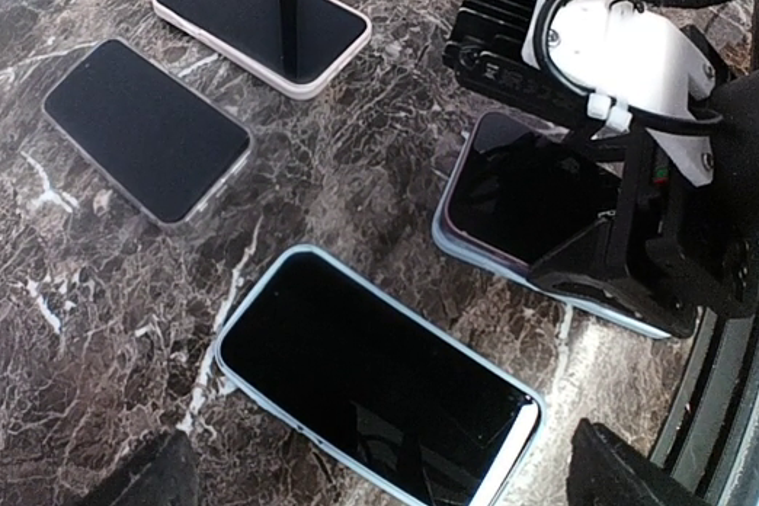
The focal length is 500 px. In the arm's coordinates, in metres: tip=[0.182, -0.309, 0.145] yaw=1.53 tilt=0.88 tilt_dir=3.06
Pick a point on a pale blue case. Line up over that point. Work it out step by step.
Pale blue case: pixel (377, 384)
Going straight down, the gripper lands at: (368, 443)
Gap right in the image ≈ 0.004 m
Gap up in the image ≈ 0.027 m
Image right, in the arm's axes = (cos(yaw), sin(yaw)) = (cos(1.53), sin(1.53)) = (0.041, 0.999)
Image up, in the arm's axes = (-sin(yaw), cos(yaw)) = (-0.999, 0.041)
Move = gap right × image right + gap up × image up = 0.004 × (0.041, 0.999) + 0.027 × (-0.999, 0.041) = (-0.027, 0.005) m
Target = tip + move = (0.182, -0.309) + (-0.027, 0.005) = (0.155, -0.304) m
Distance to move = √((-0.027)² + 0.005²) = 0.027 m
Already lined up (within 0.02 m)? 0.027 ≥ 0.02, so no
